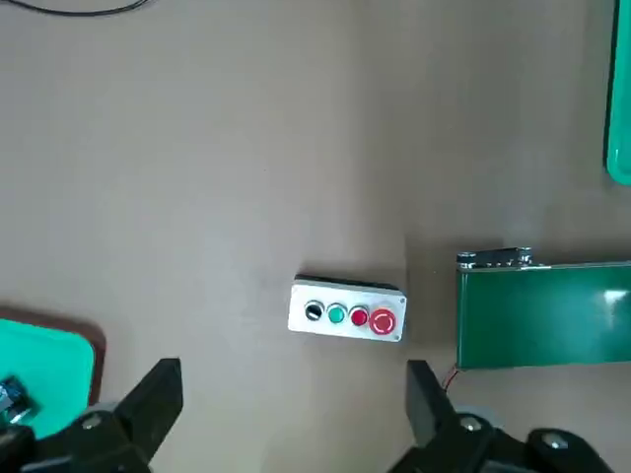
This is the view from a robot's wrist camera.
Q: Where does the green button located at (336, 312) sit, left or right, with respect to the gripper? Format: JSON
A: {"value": "right"}
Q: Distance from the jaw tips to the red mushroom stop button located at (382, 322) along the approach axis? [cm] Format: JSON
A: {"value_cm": 38.1}
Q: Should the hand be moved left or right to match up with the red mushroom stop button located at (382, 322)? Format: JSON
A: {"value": "right"}
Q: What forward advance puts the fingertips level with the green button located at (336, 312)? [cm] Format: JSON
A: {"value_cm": 38.9}
